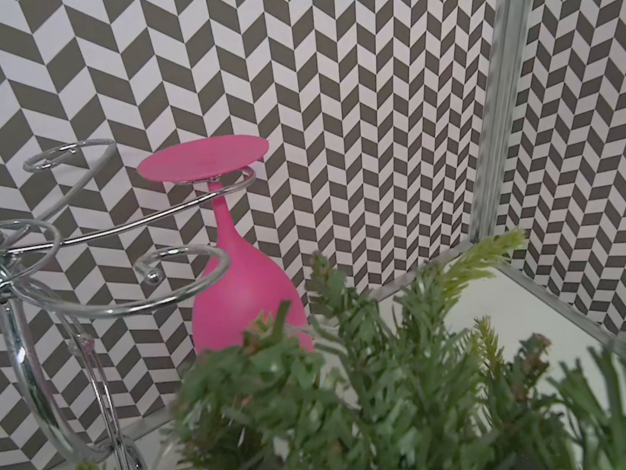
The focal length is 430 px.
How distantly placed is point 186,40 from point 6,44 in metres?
0.12

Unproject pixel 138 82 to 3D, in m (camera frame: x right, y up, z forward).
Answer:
(-0.144, 0.121, 0.368)

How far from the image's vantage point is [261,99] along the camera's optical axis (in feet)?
1.40

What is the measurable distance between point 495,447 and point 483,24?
54.5 centimetres

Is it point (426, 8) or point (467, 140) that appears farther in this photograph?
point (467, 140)

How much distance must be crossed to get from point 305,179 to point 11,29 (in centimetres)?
28.5

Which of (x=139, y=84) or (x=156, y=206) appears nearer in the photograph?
(x=139, y=84)

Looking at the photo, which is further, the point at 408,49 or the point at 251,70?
the point at 408,49

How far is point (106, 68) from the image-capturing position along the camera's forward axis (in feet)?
1.16

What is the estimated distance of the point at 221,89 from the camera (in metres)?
0.40

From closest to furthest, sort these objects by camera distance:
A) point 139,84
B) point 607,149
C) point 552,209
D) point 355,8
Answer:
1. point 139,84
2. point 355,8
3. point 607,149
4. point 552,209

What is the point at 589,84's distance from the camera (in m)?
0.48

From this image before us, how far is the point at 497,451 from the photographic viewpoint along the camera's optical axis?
0.10m

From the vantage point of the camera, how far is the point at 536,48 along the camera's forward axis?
1.709 feet

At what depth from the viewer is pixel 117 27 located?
0.34 metres

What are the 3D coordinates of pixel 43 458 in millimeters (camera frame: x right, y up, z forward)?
(-277, -216, 489)

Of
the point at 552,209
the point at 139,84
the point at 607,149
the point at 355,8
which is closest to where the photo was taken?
the point at 139,84

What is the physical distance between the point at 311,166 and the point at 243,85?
122 millimetres

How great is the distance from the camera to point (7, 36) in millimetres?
317

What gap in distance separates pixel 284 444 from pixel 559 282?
651 millimetres

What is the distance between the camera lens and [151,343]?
0.49 metres

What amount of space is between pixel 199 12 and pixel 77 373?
1.163 feet

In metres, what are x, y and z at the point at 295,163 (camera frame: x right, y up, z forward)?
(-0.016, 0.075, 0.480)
